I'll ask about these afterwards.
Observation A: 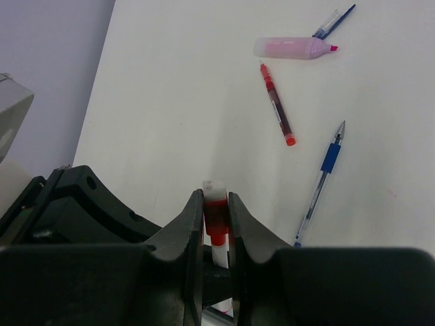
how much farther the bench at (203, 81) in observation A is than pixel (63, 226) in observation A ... 28.7 cm
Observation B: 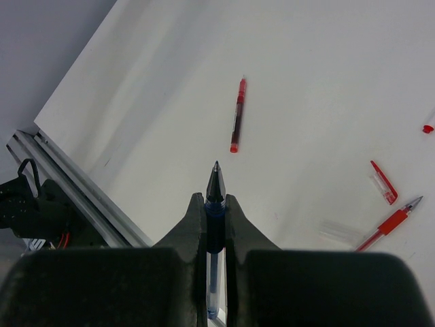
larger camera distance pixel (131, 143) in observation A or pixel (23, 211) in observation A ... pixel (131, 143) in observation A
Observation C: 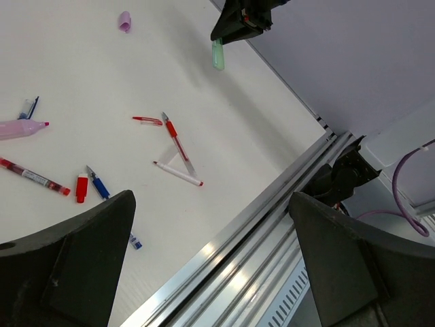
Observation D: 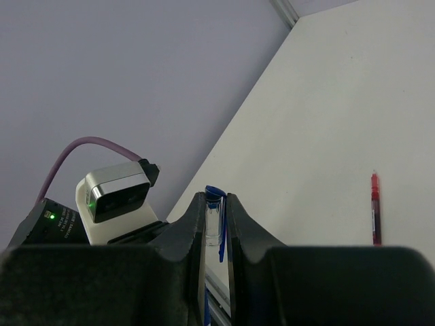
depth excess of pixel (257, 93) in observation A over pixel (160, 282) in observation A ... 28.4 cm
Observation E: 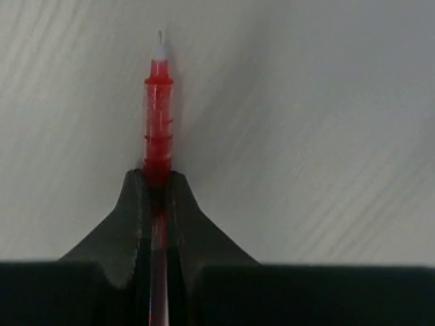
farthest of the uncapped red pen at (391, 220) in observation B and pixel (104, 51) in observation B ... pixel (104, 51) in observation B
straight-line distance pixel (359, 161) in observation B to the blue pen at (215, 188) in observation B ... 25.5 cm
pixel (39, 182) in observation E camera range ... 15.0 cm
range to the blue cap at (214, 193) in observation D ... 14.4 cm
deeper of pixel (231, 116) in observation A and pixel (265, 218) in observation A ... pixel (231, 116) in observation A
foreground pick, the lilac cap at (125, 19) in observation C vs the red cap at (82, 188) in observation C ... the red cap
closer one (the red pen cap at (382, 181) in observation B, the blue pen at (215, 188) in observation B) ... the blue pen
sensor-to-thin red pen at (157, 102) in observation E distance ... 13.7 cm
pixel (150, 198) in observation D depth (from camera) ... 71.8 cm
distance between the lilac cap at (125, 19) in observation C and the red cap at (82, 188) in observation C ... 37.6 cm
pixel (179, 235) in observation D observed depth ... 8.7 cm
